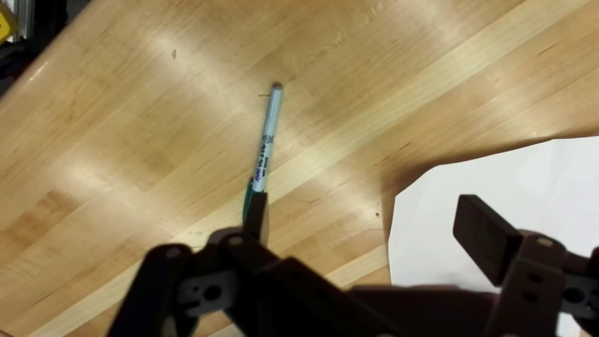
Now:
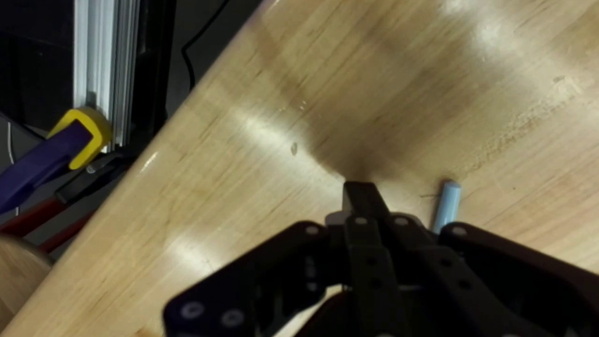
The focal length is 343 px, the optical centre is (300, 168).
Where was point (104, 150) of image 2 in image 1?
[10, 39]
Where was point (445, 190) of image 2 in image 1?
[273, 92]
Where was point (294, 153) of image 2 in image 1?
[174, 57]
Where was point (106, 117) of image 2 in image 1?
[12, 10]
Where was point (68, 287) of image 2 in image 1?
out of view
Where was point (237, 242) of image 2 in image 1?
[132, 122]
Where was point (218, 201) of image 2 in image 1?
[116, 89]
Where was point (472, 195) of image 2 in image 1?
[291, 97]
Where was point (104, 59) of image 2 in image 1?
out of view
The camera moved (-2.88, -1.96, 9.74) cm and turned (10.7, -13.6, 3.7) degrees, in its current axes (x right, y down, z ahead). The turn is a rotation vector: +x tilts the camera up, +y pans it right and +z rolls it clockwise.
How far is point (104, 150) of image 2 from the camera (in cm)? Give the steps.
In image 1: (10, 39)
Lens distortion: small
With the camera's turn undone = (10, 39) rotated by (-10.7, 13.6, -3.7) degrees = (132, 134)
Shift in x = 132 - 104 = 28 px
Pixels from centre = 132 - 300 = -168 px
Depth = (focal length * move right - pixels from centre * move ahead) / shift = (343 * (-2.88) - (-168) * 9.74) / 28 = (-987.84 - (-1636.32)) / 28 = 648.48 / 28 = 23.2 cm
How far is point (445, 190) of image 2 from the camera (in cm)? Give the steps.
In image 1: (273, 92)
Lens distortion: small
With the camera's turn undone = (273, 92) rotated by (-10.7, 13.6, -3.7) degrees = (352, 156)
Shift in x = 352 - 445 = -93 px
Pixels from centre = 352 - 300 = 52 px
Depth = (focal length * move right - pixels from centre * move ahead) / shift = (343 * (-2.88) - 52 * 9.74) / (-93) = (-987.84 - 506.48) / (-93) = -1494.32 / (-93) = 16.1 cm
